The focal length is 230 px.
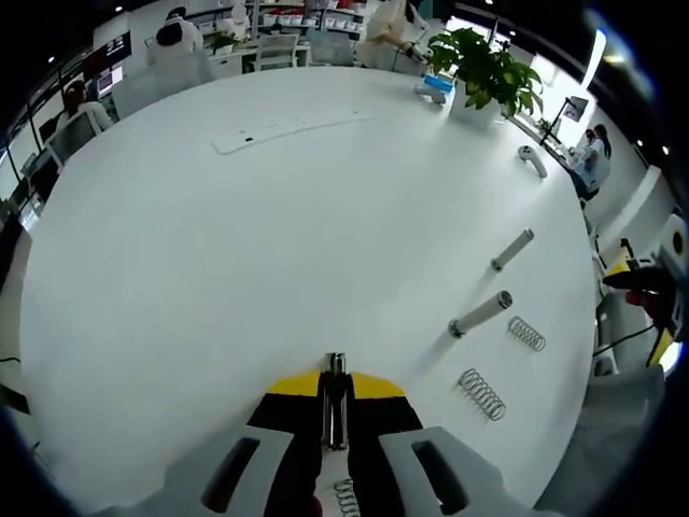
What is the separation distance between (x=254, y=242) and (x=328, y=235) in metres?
0.062

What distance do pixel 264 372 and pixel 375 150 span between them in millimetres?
295

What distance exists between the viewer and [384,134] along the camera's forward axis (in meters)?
0.323

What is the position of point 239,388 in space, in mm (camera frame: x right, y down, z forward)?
(-62, 75, 119)

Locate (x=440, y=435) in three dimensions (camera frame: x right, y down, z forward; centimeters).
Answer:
(3.2, 5.2, 5.2)

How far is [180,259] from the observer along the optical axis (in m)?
0.158

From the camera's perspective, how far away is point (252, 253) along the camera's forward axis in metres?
0.171

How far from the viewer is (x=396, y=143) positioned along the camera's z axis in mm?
309

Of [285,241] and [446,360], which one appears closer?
[446,360]

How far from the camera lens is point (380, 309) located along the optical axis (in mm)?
162

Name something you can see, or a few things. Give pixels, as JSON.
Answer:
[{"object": "pin", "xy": [335, 401]}]

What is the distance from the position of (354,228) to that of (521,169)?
57.4cm

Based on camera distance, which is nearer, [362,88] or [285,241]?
[285,241]

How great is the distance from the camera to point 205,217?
0.602 feet

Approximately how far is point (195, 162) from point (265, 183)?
12.0cm

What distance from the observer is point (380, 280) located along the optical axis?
17.4cm

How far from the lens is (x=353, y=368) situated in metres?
0.137

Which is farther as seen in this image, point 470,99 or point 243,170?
point 470,99
